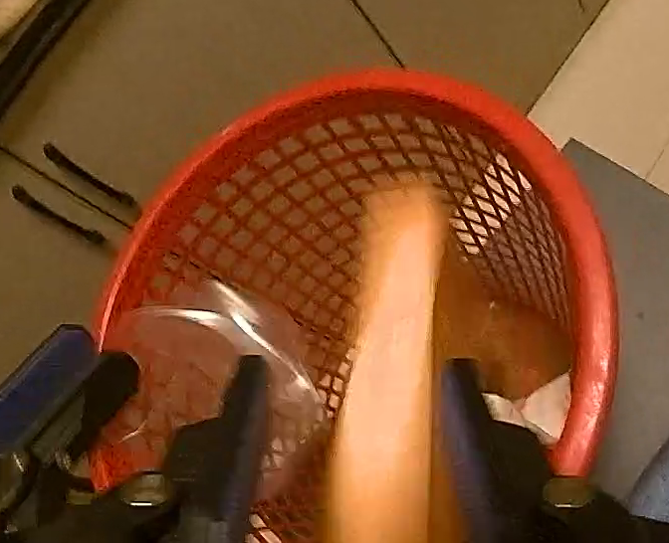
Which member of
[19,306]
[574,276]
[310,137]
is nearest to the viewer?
[574,276]

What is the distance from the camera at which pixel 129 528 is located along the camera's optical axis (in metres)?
0.07

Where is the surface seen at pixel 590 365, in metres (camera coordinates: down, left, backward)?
(0.024, -0.063, -0.142)

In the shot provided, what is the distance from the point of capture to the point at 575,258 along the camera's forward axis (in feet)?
0.51

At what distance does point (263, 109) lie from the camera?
0.24m

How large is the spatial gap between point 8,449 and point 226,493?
107mm

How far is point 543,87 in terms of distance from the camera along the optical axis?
42.10 inches

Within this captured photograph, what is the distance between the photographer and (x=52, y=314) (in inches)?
26.89

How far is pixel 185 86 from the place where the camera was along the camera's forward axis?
0.64m

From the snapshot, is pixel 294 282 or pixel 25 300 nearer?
pixel 294 282

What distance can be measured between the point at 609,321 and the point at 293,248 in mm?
179

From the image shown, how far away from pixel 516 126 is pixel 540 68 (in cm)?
97.0

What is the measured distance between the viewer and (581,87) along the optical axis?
1.05 metres

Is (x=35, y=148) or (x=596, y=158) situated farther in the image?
(x=35, y=148)

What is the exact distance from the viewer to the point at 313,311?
0.31 metres

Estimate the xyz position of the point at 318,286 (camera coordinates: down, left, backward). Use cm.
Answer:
(0.8, 0.8, -30.6)

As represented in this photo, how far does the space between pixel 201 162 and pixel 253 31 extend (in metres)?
0.46

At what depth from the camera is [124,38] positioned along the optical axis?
0.56 m

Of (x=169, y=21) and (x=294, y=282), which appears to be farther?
(x=169, y=21)

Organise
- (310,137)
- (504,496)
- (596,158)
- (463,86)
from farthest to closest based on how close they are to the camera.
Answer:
1. (596,158)
2. (310,137)
3. (463,86)
4. (504,496)

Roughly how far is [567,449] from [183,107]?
603 mm

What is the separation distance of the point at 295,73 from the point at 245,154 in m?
0.50

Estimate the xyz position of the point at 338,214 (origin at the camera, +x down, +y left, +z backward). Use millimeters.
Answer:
(-27, -2, -287)
